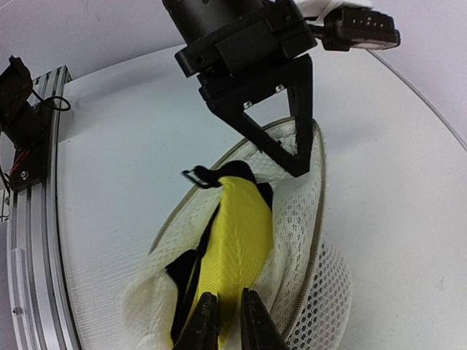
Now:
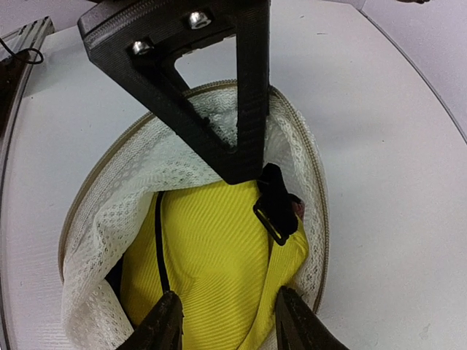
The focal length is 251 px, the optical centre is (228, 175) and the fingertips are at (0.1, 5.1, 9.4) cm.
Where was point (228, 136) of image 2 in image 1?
[290, 149]
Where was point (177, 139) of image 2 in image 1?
[259, 156]
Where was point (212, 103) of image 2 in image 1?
[279, 131]
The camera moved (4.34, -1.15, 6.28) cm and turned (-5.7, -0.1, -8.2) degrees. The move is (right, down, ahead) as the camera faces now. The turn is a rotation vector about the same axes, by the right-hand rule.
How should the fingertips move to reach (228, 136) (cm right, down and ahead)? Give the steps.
Match in image 1: (290, 149)
Lens distortion: small
Corrected for the turn = (290, 149) rotated by (5.7, 0.1, 8.2) degrees = (296, 133)
Parallax in x = 296 - 228 = 68 px
Pixels from centre = 296 - 228 = 68 px
Depth = (focal length * move right - pixels from centre * move ahead) / parallax = (251 * 4.34 - 68 * 6.28) / 68 = (1089.34 - 427.04) / 68 = 662.3 / 68 = 9.7 cm
Right of the camera = (x - centre x) * depth / focal length = (228 - 228) * 9.7 / 251 = 0.0 cm
Down from the camera = (y - centre y) * depth / focal length = (136 - 175) * 9.7 / 251 = -1.5 cm
From the fingertips = (right, down, depth) - fingertips = (0.0, -1.5, 9.7) - (0.1, 5.1, 9.4) = (-0.1, -6.6, 0.3) cm
Between the fingers? no
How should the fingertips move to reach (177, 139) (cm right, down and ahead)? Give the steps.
Match in image 1: (259, 156)
Lens distortion: small
Corrected for the turn = (259, 156) rotated by (5.7, 0.1, 8.2) degrees = (264, 135)
Parallax in x = 264 - 177 = 87 px
Pixels from centre = 264 - 228 = 36 px
Depth = (focal length * move right - pixels from centre * move ahead) / parallax = (251 * 4.34 - 36 * 6.28) / 87 = (1089.34 - 226.08) / 87 = 863.26 / 87 = 9.9 cm
Right of the camera = (x - centre x) * depth / focal length = (177 - 228) * 9.9 / 251 = -2.0 cm
Down from the camera = (y - centre y) * depth / focal length = (139 - 175) * 9.9 / 251 = -1.4 cm
From the fingertips = (right, down, depth) - fingertips = (-2.0, -1.4, 9.9) - (0.1, 5.1, 9.4) = (-2.1, -6.5, 0.5) cm
Between the fingers? no
